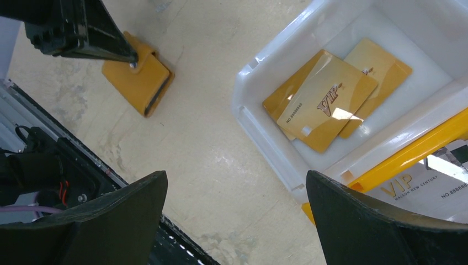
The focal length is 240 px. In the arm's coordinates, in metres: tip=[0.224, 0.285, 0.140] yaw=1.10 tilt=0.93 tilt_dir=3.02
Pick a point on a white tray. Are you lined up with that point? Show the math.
White tray: pixel (259, 127)
Going straight down, the gripper lands at: (275, 166)
Offset right in the picture ~ -0.014 m
Offset up in the picture ~ 0.038 m
Picture right, in the arm's axes = (cos(yaw), sin(yaw)) = (cos(1.10), sin(1.10)) = (0.454, 0.891)
Picture up, in the arm's axes = (-sin(yaw), cos(yaw)) = (-0.891, 0.454)
Move = offset right * picture right + offset up * picture up = -0.014 * (0.454, 0.891) + 0.038 * (-0.891, 0.454) = (-0.040, 0.005) m
New position = tip + move = (0.224, 0.285) + (-0.040, 0.005) = (0.184, 0.290) m
Distance to move = sqrt((-0.040)**2 + 0.005**2) = 0.040 m
Lined up (within 0.02 m)? 0.040 >= 0.02, so no
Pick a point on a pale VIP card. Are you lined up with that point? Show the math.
Pale VIP card: pixel (425, 188)
Going straight down, the gripper lands at: (275, 166)
Offset right in the picture ~ 0.126 m
Offset up in the picture ~ -0.018 m
Picture right, in the arm's axes = (cos(yaw), sin(yaw)) = (cos(1.10), sin(1.10)) = (0.454, 0.891)
Picture up, in the arm's axes = (-sin(yaw), cos(yaw)) = (-0.891, 0.454)
Move = offset right * picture right + offset up * picture up = 0.126 * (0.454, 0.891) + (-0.018) * (-0.891, 0.454) = (0.073, 0.104) m
New position = tip + move = (0.224, 0.285) + (0.073, 0.104) = (0.297, 0.389) m
Distance to move = sqrt(0.073**2 + 0.104**2) = 0.127 m
Lined up (within 0.02 m)? 0.127 >= 0.02, so no
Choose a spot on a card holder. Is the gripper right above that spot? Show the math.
Card holder: pixel (138, 80)
Going straight down, the gripper lands at: (275, 166)
Offset right in the picture ~ -0.193 m
Offset up in the picture ~ 0.110 m
Picture right, in the arm's axes = (cos(yaw), sin(yaw)) = (cos(1.10), sin(1.10)) = (0.454, 0.891)
Picture up, in the arm's axes = (-sin(yaw), cos(yaw)) = (-0.891, 0.454)
Move = offset right * picture right + offset up * picture up = -0.193 * (0.454, 0.891) + 0.110 * (-0.891, 0.454) = (-0.186, -0.122) m
New position = tip + move = (0.224, 0.285) + (-0.186, -0.122) = (0.038, 0.163) m
Distance to move = sqrt((-0.186)**2 + (-0.122)**2) = 0.222 m
Lined up (within 0.02 m)? 0.222 >= 0.02, so no
